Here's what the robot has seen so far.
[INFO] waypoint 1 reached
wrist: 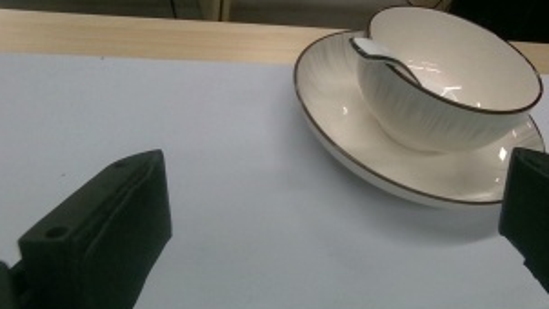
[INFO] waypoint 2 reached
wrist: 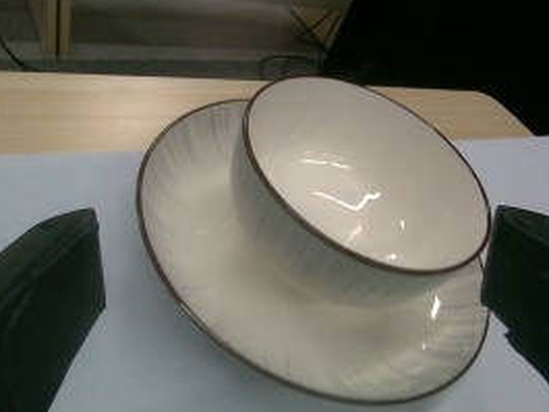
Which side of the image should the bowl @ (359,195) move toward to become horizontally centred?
left
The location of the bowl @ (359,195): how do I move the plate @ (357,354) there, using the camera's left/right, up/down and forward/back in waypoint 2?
right 0.6 centimetres, up 7.4 centimetres, forward 2.2 centimetres
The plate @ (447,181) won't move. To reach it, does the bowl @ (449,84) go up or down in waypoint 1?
down
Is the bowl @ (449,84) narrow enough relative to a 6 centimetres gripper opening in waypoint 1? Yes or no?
no
